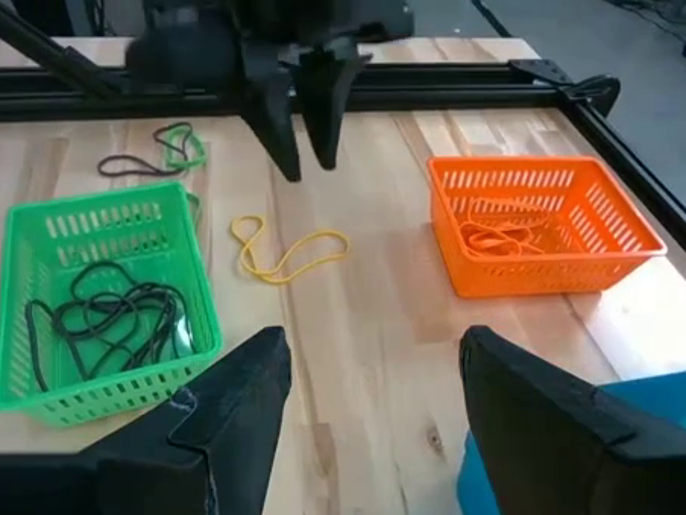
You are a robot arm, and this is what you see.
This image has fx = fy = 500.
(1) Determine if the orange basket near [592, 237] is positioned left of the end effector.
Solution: no
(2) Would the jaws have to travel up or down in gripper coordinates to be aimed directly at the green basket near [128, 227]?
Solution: In the end effector's frame, pointing straight at the green basket near [128, 227] requires the gripper to move down.
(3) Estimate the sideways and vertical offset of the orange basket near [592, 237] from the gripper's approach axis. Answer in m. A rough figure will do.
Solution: Aligning the claw with the orange basket near [592, 237] in gripper coordinates takes 0.20 m right and 0.07 m down.
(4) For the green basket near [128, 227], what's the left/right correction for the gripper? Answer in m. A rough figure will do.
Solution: The TCP must translate sideways to align with the green basket near [128, 227], by 0.16 m left.
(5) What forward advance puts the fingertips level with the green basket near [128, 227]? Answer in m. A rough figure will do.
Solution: Along the gripper's pointing direction, the green basket near [128, 227] lies ahead of the fingertips by 0.25 m.
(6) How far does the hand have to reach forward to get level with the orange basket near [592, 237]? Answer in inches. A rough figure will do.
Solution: Along where the gripper points, the separation between its tips and the orange basket near [592, 237] is 12 in.
